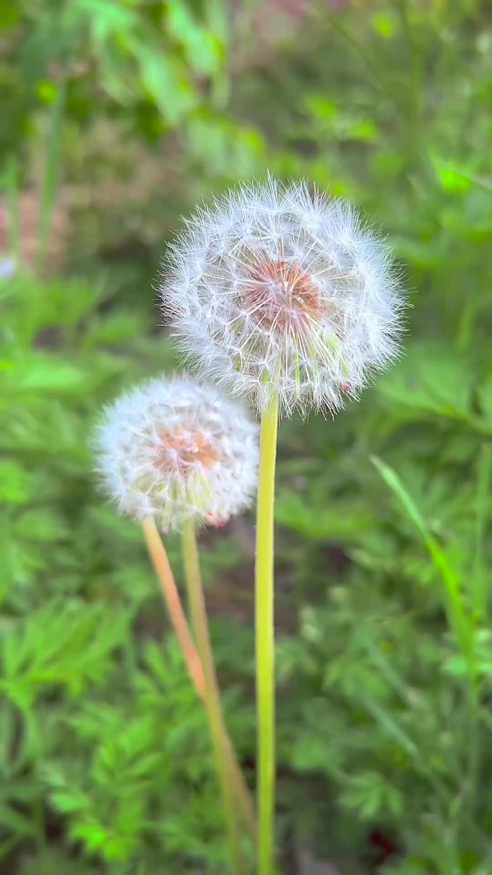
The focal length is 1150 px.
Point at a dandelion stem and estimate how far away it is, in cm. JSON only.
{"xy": [194, 664], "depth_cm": 27.1}
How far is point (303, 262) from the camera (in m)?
0.21
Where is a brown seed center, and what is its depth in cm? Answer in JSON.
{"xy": [282, 295], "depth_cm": 20.8}
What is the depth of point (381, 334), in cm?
21.7
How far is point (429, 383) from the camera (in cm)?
33.8
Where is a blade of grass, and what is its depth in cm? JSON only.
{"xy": [438, 561], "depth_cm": 25.2}
